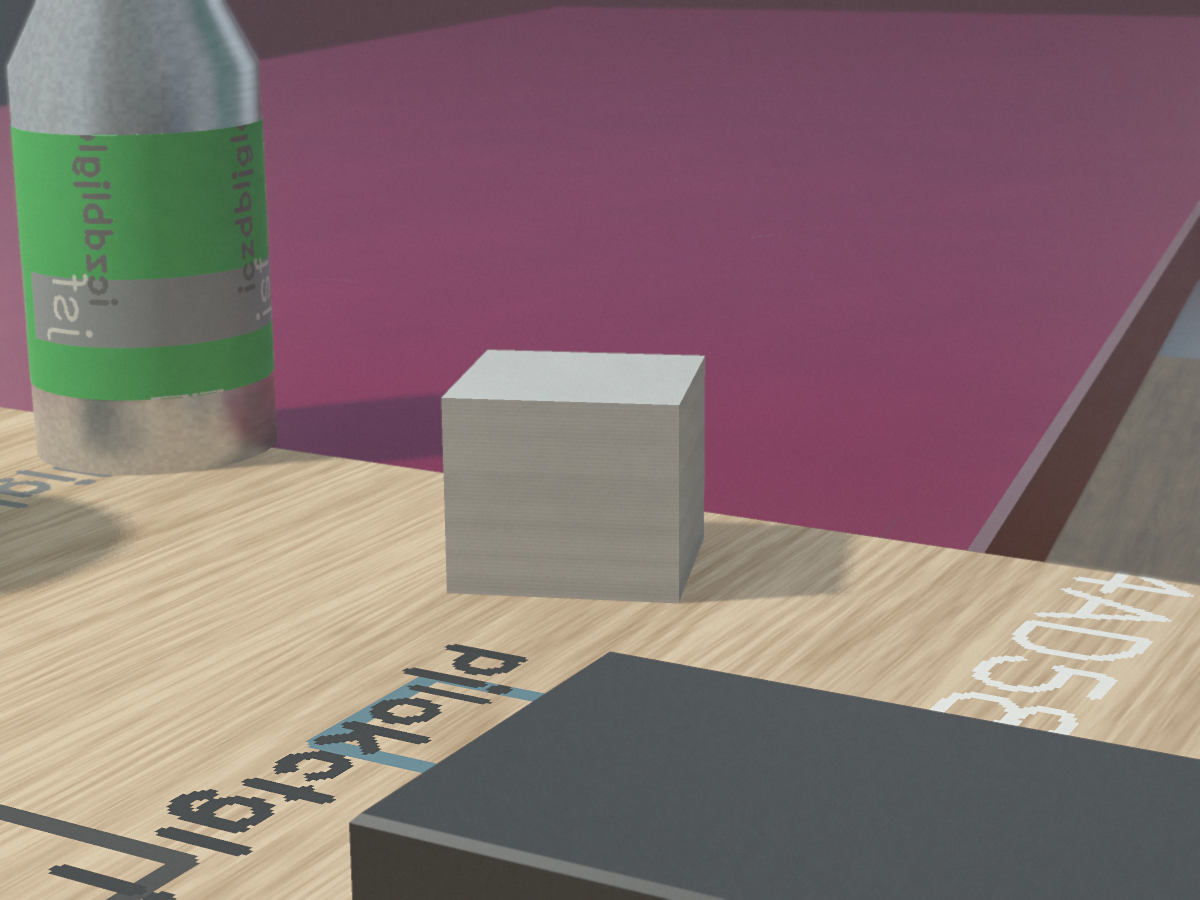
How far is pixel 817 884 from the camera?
19.0cm

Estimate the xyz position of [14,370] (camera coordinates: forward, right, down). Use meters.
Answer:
(0.524, -0.139, -0.019)

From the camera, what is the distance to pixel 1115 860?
19.4 centimetres

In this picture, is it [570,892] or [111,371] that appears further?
[111,371]

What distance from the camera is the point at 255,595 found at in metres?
0.357

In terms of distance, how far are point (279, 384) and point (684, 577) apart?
17.7 centimetres

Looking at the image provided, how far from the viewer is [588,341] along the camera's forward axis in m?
0.550

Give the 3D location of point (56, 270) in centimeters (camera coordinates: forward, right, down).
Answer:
(42.1, -10.4, -3.4)

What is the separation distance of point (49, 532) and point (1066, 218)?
431mm

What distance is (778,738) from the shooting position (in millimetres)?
221

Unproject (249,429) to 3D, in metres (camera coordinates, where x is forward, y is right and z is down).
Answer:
(0.438, -0.070, -0.004)

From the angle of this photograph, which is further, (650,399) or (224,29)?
(224,29)

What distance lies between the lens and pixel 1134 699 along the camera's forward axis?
310 mm

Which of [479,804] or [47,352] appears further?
[47,352]

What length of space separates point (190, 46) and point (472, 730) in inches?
6.74

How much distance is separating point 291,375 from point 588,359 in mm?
158

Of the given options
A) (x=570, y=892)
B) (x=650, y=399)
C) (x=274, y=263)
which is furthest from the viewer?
(x=274, y=263)

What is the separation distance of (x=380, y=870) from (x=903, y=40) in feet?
4.214

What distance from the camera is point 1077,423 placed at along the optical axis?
492 millimetres

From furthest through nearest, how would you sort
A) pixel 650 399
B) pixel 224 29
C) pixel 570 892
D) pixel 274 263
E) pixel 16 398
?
1. pixel 274 263
2. pixel 16 398
3. pixel 224 29
4. pixel 650 399
5. pixel 570 892

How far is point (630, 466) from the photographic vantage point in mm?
347

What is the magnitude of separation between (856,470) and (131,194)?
0.149 metres

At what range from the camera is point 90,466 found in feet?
1.408
